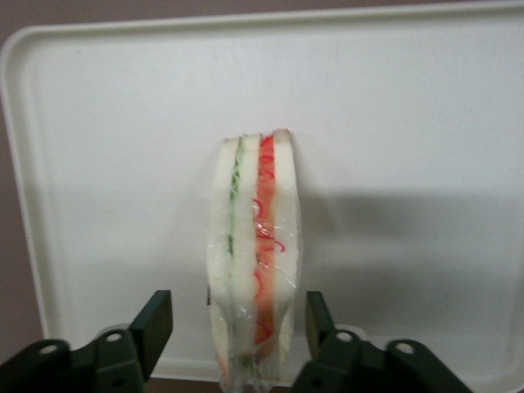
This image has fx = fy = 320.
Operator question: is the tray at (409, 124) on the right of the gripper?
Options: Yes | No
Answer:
Yes
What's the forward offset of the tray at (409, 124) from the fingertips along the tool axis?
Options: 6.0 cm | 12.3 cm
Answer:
6.0 cm
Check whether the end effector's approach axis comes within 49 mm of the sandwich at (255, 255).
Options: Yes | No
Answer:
Yes
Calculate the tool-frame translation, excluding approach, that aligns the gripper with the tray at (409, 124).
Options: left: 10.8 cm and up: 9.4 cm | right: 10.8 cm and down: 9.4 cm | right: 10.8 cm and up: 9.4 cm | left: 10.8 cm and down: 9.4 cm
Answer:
right: 10.8 cm and up: 9.4 cm
